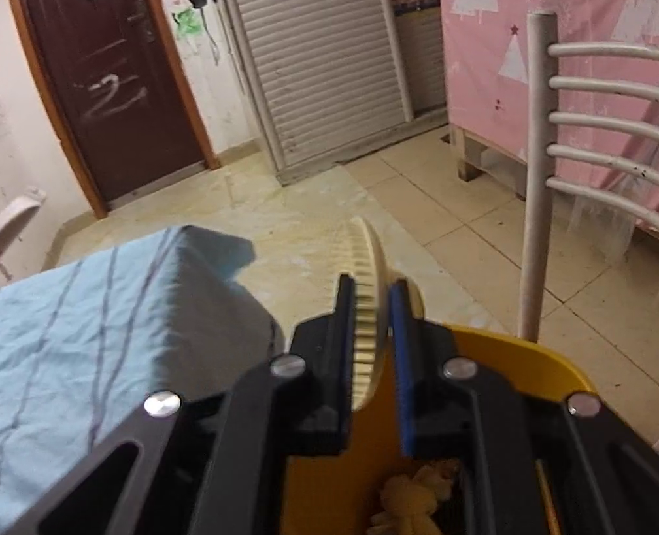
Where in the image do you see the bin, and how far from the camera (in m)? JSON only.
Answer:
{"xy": [521, 353], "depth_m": 0.284}

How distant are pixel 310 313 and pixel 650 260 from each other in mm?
1110

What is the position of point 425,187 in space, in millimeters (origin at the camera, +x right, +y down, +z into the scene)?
(407, -339, 1657)

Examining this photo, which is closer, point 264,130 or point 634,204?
point 634,204

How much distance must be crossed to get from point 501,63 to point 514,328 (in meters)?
0.818

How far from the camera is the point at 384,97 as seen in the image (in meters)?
1.878

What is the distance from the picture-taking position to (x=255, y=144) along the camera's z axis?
2.418 m

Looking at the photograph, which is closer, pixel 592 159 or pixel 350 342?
pixel 350 342

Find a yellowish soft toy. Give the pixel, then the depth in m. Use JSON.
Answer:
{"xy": [416, 510], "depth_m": 0.355}

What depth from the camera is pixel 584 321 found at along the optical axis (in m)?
0.948

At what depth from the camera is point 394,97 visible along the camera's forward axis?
1894mm

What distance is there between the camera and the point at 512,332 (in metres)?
1.019

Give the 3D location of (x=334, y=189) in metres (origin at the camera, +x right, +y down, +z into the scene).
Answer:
(0.022, -0.362, 1.840)

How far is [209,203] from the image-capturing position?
205.9 cm

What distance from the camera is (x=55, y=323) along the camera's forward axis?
0.263 meters

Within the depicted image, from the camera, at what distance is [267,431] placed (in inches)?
2.68

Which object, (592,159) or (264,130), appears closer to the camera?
(592,159)

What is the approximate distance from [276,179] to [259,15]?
2.785ft

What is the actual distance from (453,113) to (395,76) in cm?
57.6
